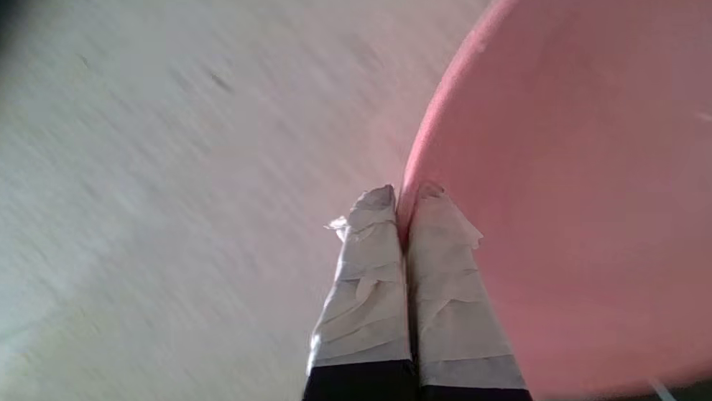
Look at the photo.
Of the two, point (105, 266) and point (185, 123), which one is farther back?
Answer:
point (105, 266)
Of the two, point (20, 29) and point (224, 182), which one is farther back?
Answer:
point (224, 182)
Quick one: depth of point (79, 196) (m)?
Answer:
0.152 m
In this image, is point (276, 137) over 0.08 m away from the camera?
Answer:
yes
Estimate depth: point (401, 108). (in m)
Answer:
0.143 m
